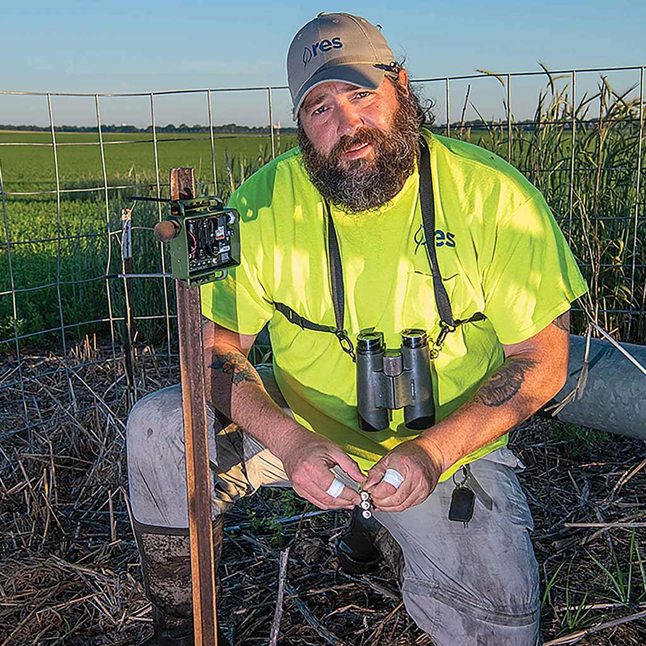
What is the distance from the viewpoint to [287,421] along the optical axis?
215cm

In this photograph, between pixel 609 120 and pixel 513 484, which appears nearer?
pixel 513 484

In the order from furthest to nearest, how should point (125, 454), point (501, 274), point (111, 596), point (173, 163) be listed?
point (173, 163)
point (125, 454)
point (111, 596)
point (501, 274)

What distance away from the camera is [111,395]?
14.6 ft

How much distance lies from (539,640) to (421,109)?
159 cm

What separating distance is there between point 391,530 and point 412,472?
0.51m

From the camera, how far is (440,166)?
7.80ft

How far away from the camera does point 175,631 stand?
2354 mm

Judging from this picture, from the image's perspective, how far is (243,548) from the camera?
296 cm

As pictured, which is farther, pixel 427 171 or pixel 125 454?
pixel 125 454

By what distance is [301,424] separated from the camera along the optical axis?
91.1 inches

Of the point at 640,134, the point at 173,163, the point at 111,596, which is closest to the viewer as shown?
the point at 111,596

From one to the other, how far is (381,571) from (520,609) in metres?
0.70

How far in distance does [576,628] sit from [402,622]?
511 mm

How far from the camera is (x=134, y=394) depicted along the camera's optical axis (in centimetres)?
333

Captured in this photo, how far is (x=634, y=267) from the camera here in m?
4.47

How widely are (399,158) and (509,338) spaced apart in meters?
0.59

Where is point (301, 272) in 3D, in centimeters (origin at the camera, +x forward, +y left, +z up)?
(239, 6, 15)

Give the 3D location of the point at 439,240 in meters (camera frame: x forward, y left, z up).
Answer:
(2.29, -0.32, 0.23)

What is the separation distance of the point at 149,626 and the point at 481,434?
4.01 feet

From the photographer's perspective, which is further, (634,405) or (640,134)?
(640,134)

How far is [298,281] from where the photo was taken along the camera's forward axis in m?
2.39

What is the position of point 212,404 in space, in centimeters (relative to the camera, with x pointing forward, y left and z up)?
(242, 32, -24)
